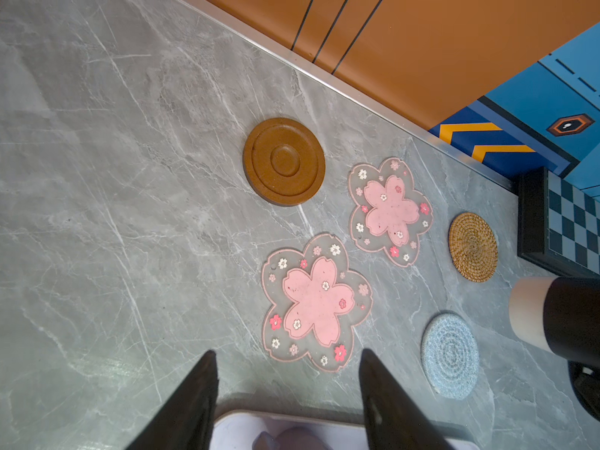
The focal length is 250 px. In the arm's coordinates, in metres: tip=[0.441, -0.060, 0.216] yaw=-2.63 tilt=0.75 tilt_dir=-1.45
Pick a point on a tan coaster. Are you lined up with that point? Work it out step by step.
Tan coaster: at (473, 246)
Going straight down, the gripper lands at: (225, 310)
Error right in the picture ≈ 0.391 m
Error up in the picture ≈ 0.078 m
Picture right, in the arm's axes = (cos(yaw), sin(yaw)) = (cos(-2.63), sin(-2.63)) = (-0.872, -0.490)
Picture up, in the arm's axes = (-sin(yaw), cos(yaw)) = (0.490, -0.872)
Move = error right × picture right + error up × picture up = 0.391 × (-0.872, -0.490) + 0.078 × (0.490, -0.872) = (-0.303, -0.260) m
New position = tip + move = (0.441, -0.060) + (-0.303, -0.260) = (0.138, -0.320) m
Length of the move = √((-0.303)² + (-0.260)²) = 0.399 m
Lined up (within 0.02 m)? 0.399 ≥ 0.02, so no
